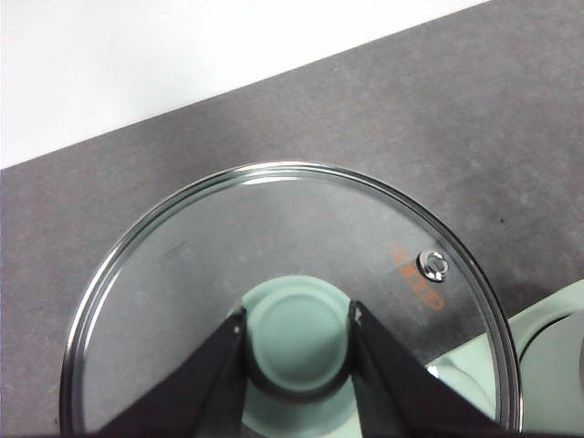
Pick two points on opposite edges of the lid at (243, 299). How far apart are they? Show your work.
Actual span ≈ 15.2 cm
Edge pixels: (83, 299), (495, 299)
Span in the image = 495 - 83 = 412 px
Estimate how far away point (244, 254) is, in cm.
40.5
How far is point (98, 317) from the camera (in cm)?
14.9
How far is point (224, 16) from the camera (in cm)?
42.9
